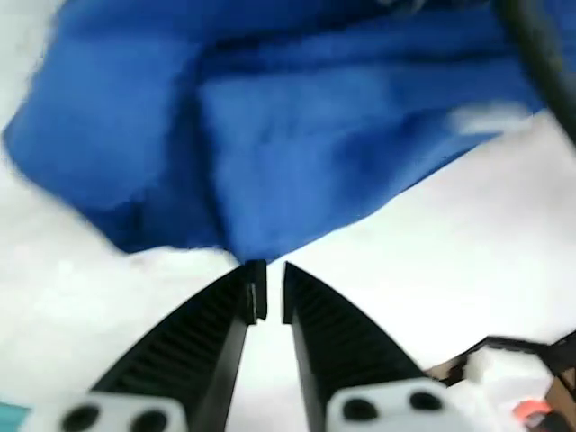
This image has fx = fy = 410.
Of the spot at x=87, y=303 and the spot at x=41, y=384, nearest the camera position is the spot at x=87, y=303.
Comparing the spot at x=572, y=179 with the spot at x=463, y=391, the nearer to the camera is the spot at x=572, y=179.
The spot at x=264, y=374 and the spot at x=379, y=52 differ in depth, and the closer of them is the spot at x=379, y=52.
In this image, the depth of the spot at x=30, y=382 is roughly 0.196 m.
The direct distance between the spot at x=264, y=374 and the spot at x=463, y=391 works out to 0.129 m.
